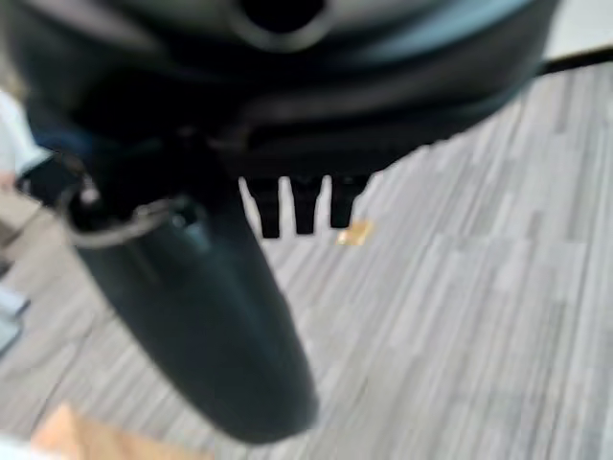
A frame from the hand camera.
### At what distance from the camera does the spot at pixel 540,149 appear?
33.5 inches

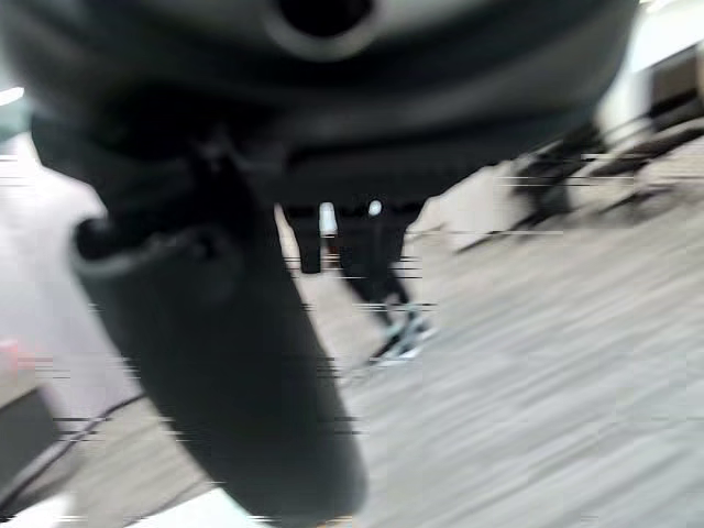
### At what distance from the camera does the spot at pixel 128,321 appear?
2.7 inches

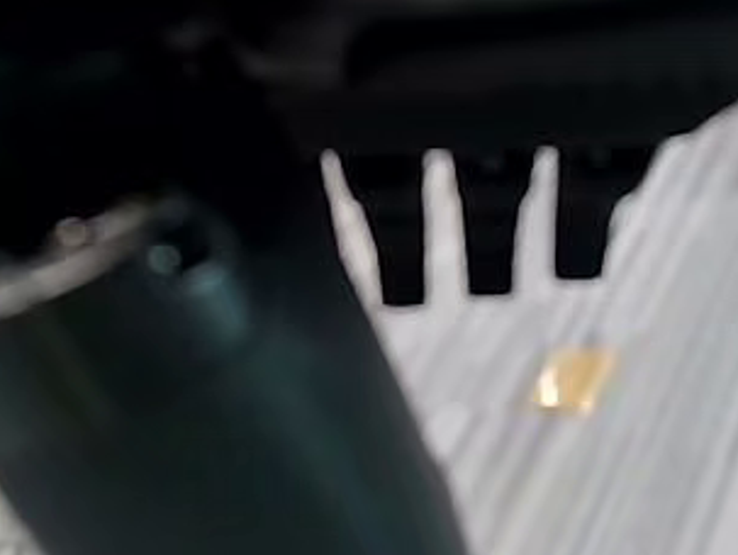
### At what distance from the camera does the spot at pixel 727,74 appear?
2.3 inches

